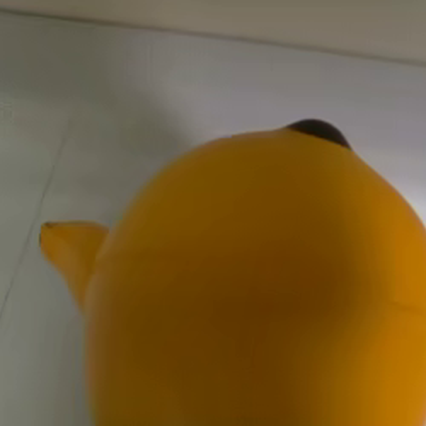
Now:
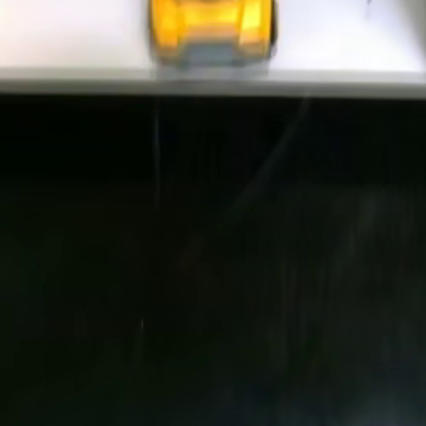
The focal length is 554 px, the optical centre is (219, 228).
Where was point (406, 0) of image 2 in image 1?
out of view
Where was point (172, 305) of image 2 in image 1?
out of view
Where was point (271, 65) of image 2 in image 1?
out of view
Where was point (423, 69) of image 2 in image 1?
out of view
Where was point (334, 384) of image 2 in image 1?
out of view
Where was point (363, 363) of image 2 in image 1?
out of view
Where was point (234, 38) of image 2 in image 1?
out of view
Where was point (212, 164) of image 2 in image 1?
out of view
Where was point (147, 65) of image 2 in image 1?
out of view
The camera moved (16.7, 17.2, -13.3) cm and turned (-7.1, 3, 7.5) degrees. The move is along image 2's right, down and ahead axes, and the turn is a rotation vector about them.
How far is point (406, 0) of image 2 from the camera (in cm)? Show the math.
Same point in image 1: out of view, so can't triangulate
Depth: about 29.5 cm
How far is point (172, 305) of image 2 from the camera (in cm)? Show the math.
Same point in image 1: out of view, so can't triangulate
Depth: about 34.3 cm
